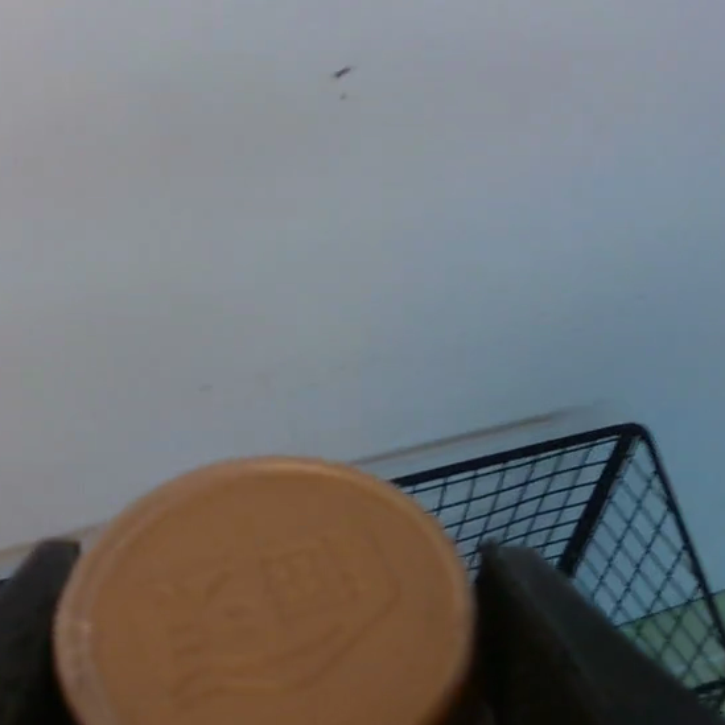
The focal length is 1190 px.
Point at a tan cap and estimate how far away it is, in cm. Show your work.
Position in the image: (263, 616)
Edge pixels: (56, 623), (472, 623)
Span in the image = 472 − 56 = 416 px
Real span ≈ 3.3 cm
Depth = focal length × real span / span in the image = 1190 × 3.3 / 416 = 9.4 cm
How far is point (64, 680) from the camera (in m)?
0.09
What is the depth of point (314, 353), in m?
0.39
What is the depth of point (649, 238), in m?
0.42
